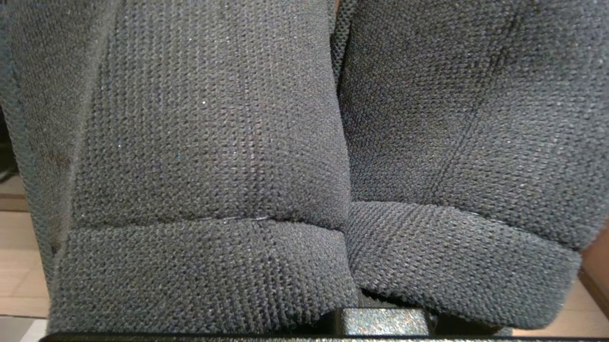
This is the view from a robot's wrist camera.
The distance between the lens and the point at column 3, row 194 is 837 millimetres.
